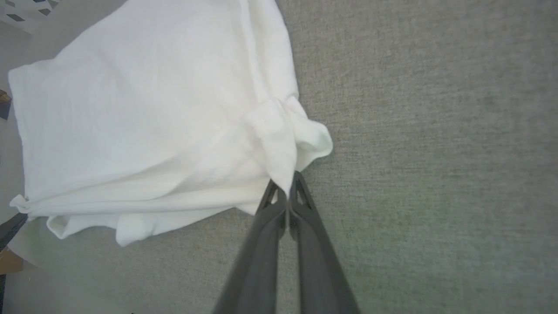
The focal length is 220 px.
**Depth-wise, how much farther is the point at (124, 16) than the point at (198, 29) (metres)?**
0.04m

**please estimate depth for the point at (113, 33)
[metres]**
0.19m

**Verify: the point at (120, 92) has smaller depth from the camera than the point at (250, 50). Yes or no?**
No

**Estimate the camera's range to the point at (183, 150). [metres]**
0.15m

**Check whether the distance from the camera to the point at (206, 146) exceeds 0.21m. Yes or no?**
No

